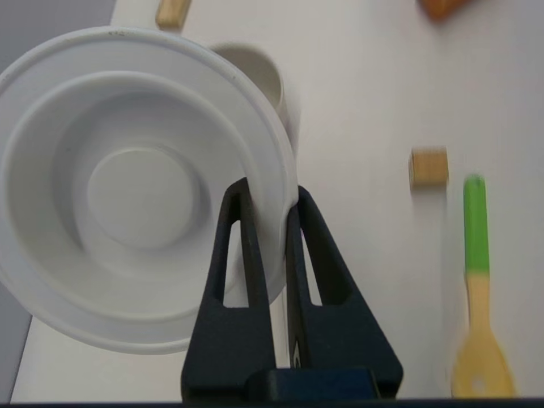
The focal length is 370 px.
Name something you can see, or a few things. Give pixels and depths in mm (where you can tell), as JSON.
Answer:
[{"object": "container", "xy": [122, 192]}, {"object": "green-handled spoon", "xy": [476, 283], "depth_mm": 295}, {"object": "bowl", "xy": [262, 73]}, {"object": "cube", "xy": [428, 166], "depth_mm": 326}]

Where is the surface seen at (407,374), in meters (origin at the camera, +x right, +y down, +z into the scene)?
(0.106, 0.135, 0.301)

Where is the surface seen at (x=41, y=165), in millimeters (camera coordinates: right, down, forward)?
(-84, -14, 124)

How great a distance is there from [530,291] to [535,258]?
0.026 meters

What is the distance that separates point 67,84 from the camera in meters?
0.110

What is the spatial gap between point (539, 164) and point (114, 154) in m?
0.339

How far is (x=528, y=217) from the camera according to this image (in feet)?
1.036

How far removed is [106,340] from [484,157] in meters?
0.330

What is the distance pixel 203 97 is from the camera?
112 mm

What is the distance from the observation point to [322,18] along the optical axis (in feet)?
1.311

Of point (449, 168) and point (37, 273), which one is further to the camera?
point (449, 168)

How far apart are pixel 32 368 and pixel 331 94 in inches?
17.08

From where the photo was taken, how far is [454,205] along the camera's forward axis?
32.9 centimetres

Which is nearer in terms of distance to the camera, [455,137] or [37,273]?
[37,273]

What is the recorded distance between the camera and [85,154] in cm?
13.2

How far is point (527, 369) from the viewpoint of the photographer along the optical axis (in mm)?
283

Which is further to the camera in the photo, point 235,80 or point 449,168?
point 449,168

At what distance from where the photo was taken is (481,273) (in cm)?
29.6
